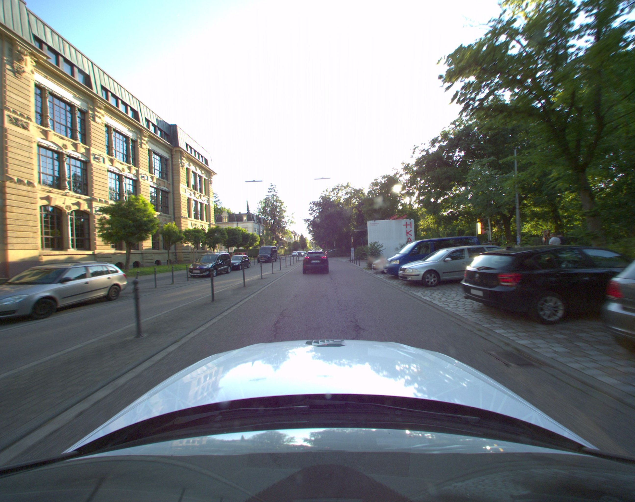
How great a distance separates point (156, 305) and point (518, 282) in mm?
9700

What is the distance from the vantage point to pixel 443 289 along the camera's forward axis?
330 inches

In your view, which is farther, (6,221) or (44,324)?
(6,221)

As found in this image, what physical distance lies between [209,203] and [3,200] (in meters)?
27.7

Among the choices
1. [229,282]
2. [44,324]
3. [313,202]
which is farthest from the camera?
[313,202]

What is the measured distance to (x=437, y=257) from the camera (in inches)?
378

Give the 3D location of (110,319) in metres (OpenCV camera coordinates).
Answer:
(-5.50, 1.79, 6.18)

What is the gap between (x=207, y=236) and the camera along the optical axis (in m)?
33.5

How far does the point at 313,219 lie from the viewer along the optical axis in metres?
51.1

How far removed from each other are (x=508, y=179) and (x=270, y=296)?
10001 millimetres

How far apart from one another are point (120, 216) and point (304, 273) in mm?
14361

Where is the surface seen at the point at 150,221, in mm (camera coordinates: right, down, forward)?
(-13640, -2159, 18869)

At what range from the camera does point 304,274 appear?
15143 mm

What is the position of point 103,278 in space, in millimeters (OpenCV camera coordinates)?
(-8255, 1078, 8970)

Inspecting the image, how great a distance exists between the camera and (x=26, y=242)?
649 inches

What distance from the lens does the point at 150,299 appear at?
9045mm

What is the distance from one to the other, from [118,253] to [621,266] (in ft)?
107

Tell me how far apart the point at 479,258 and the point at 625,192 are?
43.7 ft

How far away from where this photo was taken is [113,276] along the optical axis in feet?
30.7

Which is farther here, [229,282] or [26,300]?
[229,282]

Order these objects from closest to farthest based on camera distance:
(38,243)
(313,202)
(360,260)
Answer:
(38,243)
(360,260)
(313,202)

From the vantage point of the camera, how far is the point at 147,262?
92.0 feet
